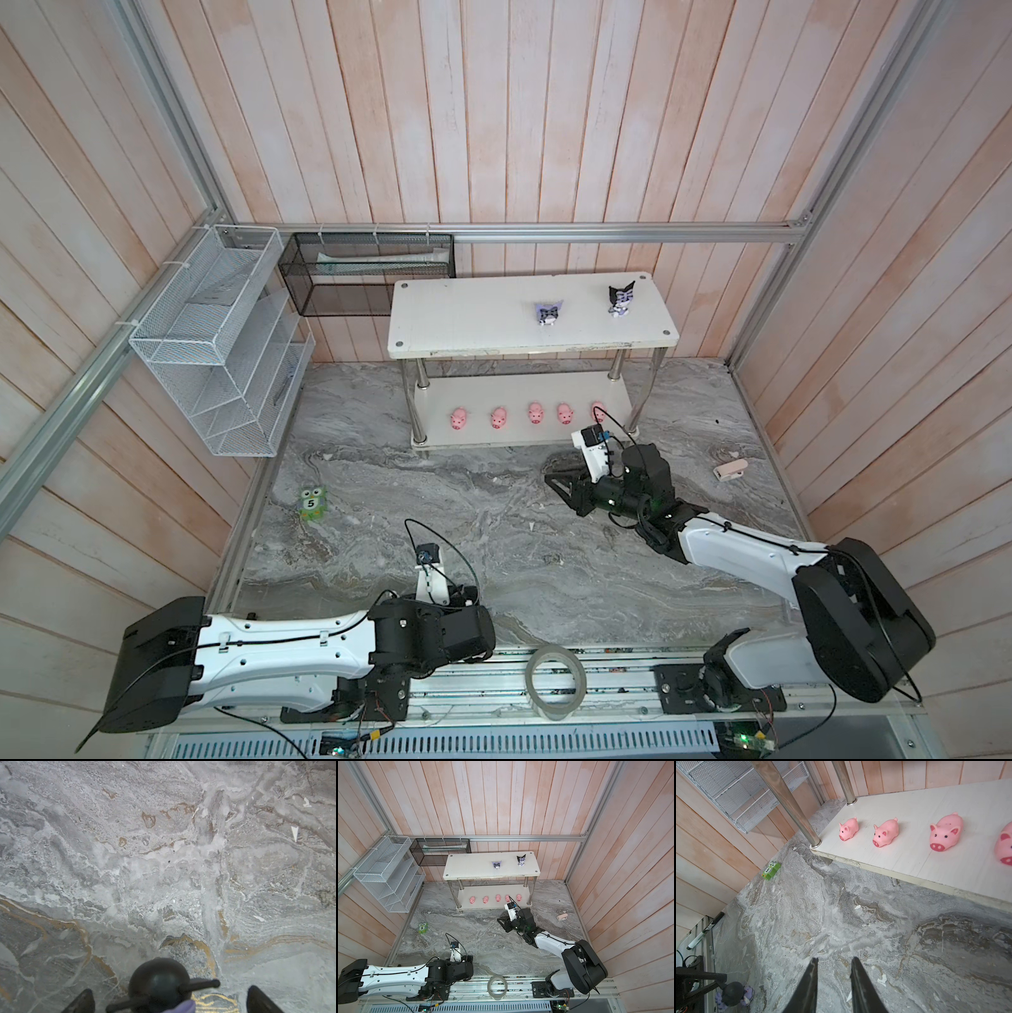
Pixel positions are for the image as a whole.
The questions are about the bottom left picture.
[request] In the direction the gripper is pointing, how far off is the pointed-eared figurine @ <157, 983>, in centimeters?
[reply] around 0.9 cm
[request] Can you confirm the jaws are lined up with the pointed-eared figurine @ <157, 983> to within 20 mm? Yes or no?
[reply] yes
